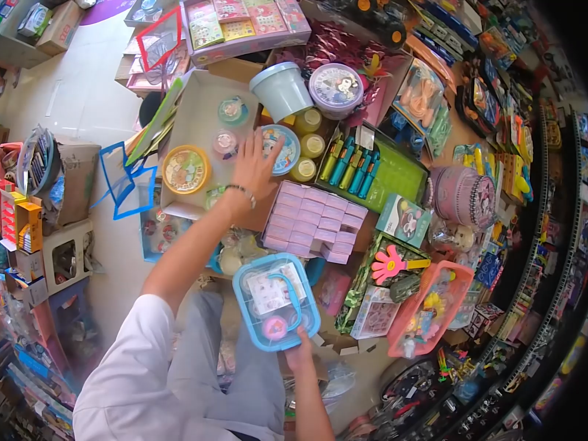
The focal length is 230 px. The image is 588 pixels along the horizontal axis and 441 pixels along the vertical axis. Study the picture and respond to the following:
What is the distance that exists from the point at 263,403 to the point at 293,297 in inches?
13.03

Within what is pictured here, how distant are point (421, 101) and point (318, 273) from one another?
739mm

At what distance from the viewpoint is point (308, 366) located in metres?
0.487

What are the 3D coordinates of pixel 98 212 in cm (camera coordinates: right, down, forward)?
(-108.3, -4.0, 92.0)

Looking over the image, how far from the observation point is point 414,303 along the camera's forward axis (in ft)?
2.518

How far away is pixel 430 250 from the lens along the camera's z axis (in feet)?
2.496

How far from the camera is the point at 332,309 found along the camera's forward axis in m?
0.877

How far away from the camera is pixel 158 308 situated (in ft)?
0.863

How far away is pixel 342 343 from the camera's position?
1.391 metres

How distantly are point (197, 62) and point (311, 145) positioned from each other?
35.5 centimetres

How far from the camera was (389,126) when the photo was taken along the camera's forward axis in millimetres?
671

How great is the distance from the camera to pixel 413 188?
2.444 ft

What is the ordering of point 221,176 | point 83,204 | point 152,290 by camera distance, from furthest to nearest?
point 83,204, point 221,176, point 152,290

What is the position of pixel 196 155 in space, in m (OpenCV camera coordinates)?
(-0.244, -0.165, 0.521)

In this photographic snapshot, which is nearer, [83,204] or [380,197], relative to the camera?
[380,197]

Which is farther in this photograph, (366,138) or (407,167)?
(407,167)

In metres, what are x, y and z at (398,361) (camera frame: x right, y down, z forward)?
(1.037, 1.316, 1.673)

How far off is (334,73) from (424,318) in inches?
35.90

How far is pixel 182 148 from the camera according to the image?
1.676 feet

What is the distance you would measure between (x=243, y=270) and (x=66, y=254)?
1.204 metres

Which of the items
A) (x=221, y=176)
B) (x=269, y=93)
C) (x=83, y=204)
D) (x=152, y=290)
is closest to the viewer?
(x=152, y=290)

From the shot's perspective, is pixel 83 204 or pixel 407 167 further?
pixel 83 204

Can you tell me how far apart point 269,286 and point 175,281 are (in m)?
0.274
